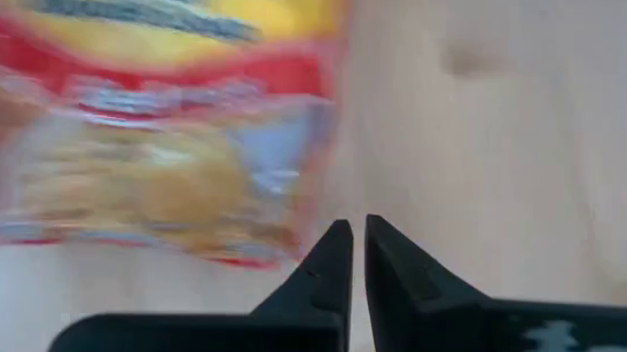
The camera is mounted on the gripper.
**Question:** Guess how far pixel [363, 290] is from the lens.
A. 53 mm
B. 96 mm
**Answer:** B

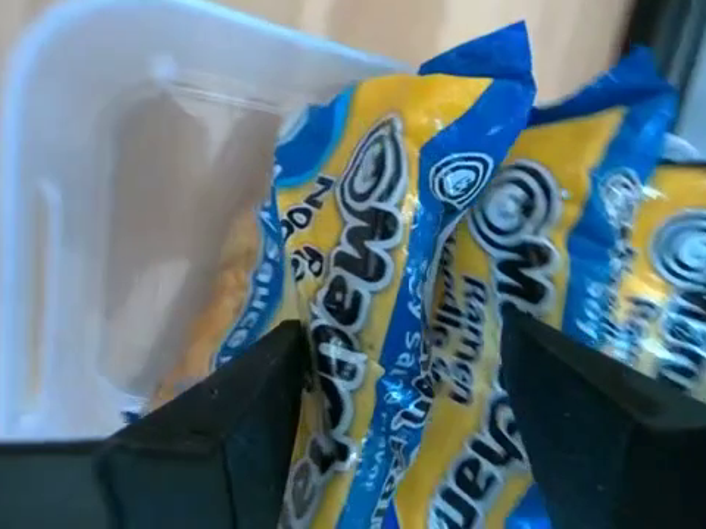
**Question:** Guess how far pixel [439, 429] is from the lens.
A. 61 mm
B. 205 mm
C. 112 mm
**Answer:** C

